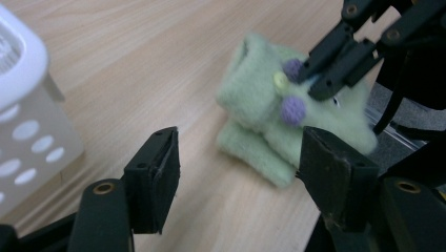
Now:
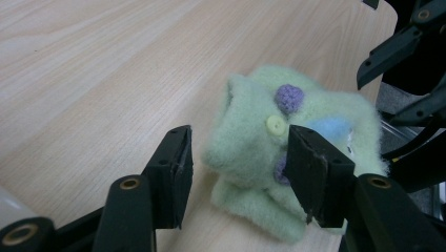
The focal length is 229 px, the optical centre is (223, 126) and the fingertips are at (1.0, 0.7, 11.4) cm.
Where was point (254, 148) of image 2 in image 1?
[261, 95]
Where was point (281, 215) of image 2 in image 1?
[273, 159]
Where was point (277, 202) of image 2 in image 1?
[270, 145]
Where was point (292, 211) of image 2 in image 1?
[283, 156]
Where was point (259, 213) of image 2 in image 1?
[254, 155]
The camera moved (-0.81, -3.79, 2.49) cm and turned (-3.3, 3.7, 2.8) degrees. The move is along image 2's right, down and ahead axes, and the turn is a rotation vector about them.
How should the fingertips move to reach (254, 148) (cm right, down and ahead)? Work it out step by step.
Match in image 1: (261, 95)
Lens distortion: small
With the camera's turn undone = (261, 95) rotated by (3.3, -3.7, -2.8) degrees = (244, 80)
Shift in y = 80 - 148 = -68 px
Pixels from centre = 80 - 126 = -46 px
Depth = (focal length × move down - pixels from centre × move ahead) / shift = (229 × (-3.79) - (-46) × 2.49) / (-68) = (-867.91 - (-114.54)) / (-68) = -753.37 / (-68) = 11.1 cm
Right of the camera = (x - centre x) × depth / focal length = (254 - 223) × 11.1 / 229 = 1.5 cm
Down from the camera = (y - centre y) × depth / focal length = (148 - 126) × 11.1 / 229 = 1.1 cm
Offset = (right, down, depth) - fingertips = (1.5, 1.1, 11.1) - (1.0, 0.7, 11.4) = (0.5, 0.4, -0.3) cm
Would closing now pinch that exact spot? yes
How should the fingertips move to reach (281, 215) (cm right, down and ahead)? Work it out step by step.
Match in image 1: (273, 159)
Lens distortion: small
With the camera's turn undone = (273, 159) rotated by (3.3, -3.7, -2.8) degrees = (259, 143)
Shift in y = 143 - 215 = -72 px
Pixels from centre = 143 - 126 = 17 px
Depth = (focal length × move down - pixels from centre × move ahead) / shift = (229 × (-3.79) - 17 × 2.49) / (-72) = (-867.91 - 42.33) / (-72) = -910.24 / (-72) = 12.6 cm
Right of the camera = (x - centre x) × depth / focal length = (281 - 223) × 12.6 / 229 = 3.2 cm
Down from the camera = (y - centre y) × depth / focal length = (215 - 126) × 12.6 / 229 = 4.9 cm
Offset = (right, down, depth) - fingertips = (3.2, 4.9, 12.6) - (1.0, 0.7, 11.4) = (2.2, 4.2, 1.2) cm
Would closing now pinch that exact spot? no
